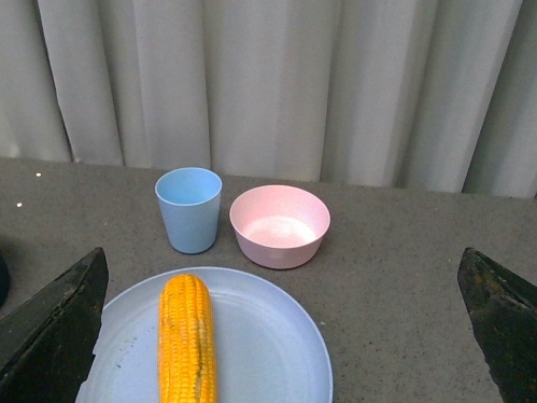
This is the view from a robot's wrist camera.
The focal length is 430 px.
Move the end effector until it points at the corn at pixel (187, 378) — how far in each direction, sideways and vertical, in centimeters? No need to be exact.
Left: 5cm; down: 23cm
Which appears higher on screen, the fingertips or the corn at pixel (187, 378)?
The fingertips
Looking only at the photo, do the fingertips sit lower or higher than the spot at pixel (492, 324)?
Higher
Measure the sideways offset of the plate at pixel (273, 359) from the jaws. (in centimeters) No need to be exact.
Right: 2cm
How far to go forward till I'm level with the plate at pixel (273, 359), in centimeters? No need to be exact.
17cm
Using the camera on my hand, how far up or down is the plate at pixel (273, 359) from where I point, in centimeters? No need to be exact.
Down: 28cm
